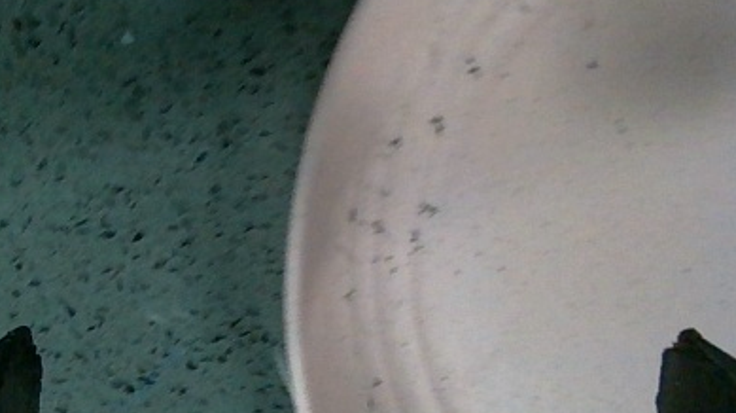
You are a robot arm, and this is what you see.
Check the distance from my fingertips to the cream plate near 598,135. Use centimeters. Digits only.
9.4
